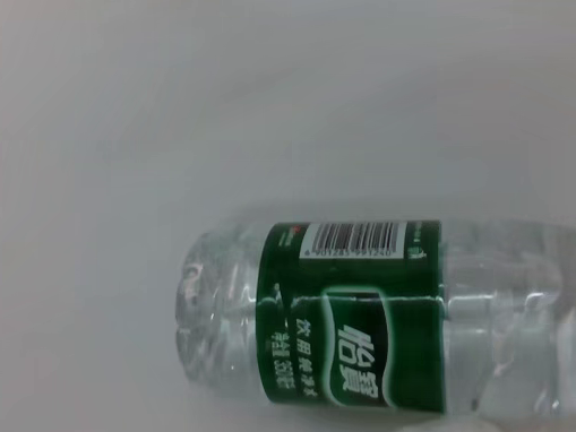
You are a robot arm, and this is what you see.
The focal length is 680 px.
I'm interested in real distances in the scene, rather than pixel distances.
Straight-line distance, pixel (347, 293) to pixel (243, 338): 3 cm.
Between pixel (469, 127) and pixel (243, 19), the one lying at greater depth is pixel (243, 19).
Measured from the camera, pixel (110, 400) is 26 cm away.
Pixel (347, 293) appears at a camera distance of 20 cm.
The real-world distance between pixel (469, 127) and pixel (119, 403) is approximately 18 cm.
